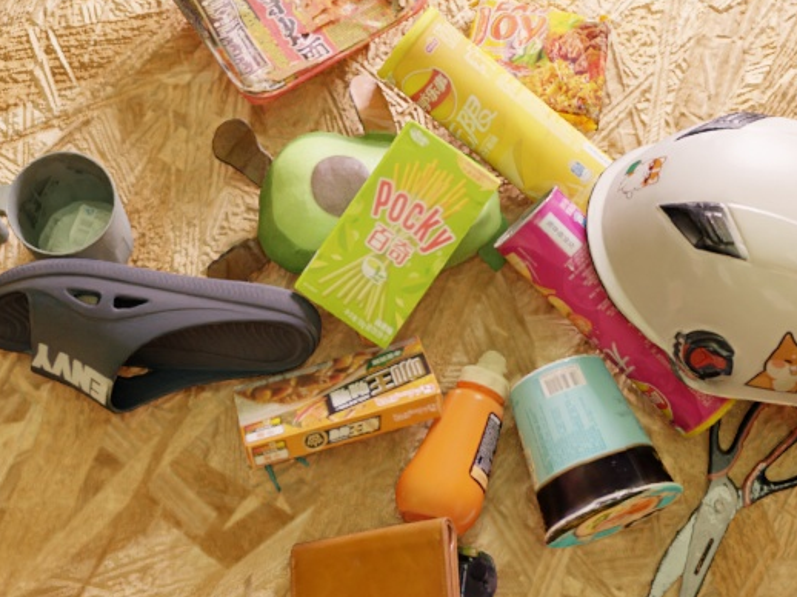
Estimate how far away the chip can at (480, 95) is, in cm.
113.8
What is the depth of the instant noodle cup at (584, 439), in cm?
106.9
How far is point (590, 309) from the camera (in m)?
1.06
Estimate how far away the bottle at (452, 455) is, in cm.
108.7
